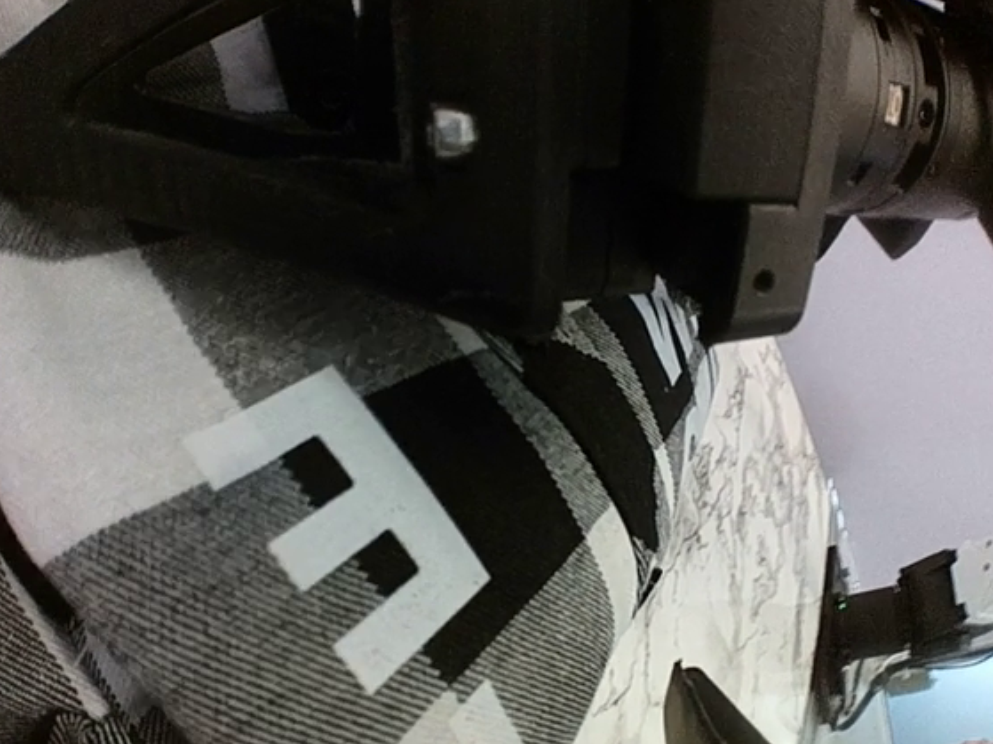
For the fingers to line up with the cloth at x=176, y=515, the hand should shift 0.04 meters to the left.
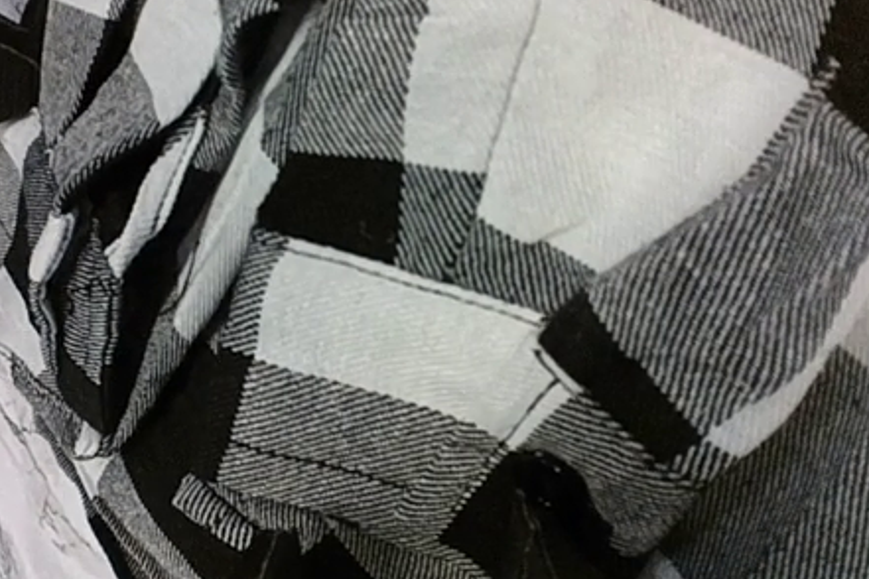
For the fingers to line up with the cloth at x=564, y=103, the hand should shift 0.02 meters to the right.
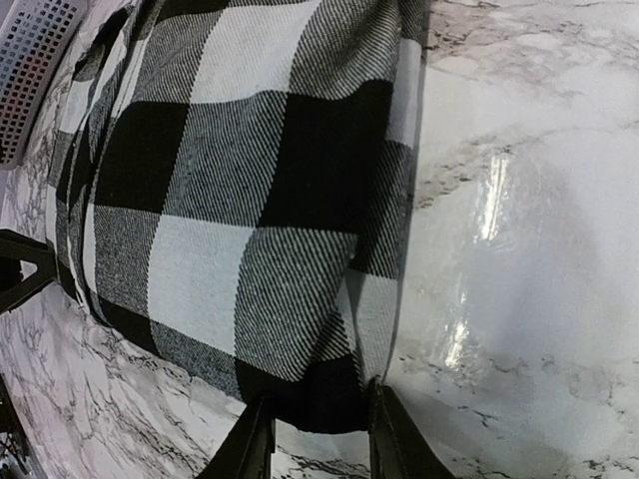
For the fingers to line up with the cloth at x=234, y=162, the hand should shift 0.02 meters to the left.
